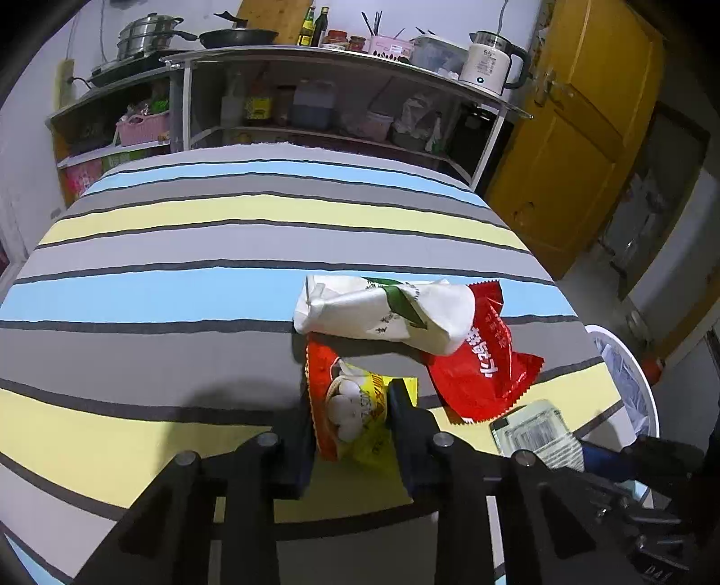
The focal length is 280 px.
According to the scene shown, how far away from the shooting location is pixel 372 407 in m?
0.101

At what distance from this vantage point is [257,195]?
0.758 ft

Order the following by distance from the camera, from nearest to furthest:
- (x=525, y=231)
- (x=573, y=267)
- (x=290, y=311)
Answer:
(x=290, y=311) < (x=525, y=231) < (x=573, y=267)

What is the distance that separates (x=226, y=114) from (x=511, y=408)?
121.6 centimetres

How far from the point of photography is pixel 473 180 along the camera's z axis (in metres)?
0.822

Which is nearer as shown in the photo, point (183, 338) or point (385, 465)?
point (385, 465)

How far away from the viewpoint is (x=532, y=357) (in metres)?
0.136

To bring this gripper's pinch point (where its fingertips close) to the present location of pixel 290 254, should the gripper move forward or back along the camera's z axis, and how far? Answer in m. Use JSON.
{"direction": "forward", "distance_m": 0.054}

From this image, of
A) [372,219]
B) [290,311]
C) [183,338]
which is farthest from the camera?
[372,219]

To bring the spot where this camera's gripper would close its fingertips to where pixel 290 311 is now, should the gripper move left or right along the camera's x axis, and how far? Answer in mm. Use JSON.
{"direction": "left", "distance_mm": 37}

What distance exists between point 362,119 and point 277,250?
39.60 inches

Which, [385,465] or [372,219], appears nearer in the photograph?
[385,465]

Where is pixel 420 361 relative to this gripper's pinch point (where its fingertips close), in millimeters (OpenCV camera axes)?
(35, -9, 20)

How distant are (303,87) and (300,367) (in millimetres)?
1101

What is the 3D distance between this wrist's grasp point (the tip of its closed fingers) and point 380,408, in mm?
29

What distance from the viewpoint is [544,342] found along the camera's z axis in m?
0.185

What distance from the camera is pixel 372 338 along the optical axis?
0.141 m

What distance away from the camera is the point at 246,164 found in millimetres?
274

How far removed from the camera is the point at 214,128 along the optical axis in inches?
31.21

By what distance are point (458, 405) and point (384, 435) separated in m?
0.052

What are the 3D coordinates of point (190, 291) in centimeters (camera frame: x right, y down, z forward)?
(-10.1, -1.4, 14.6)

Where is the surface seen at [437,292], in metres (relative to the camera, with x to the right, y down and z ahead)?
(0.039, -0.011, 0.130)

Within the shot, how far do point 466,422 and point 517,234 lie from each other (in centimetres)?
124.2

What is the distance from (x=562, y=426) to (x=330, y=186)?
0.288 m

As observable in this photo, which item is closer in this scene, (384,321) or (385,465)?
(385,465)

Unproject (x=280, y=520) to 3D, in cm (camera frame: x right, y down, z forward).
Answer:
(-3.0, 8.1, 8.4)

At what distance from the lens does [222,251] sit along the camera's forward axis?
17.4 cm
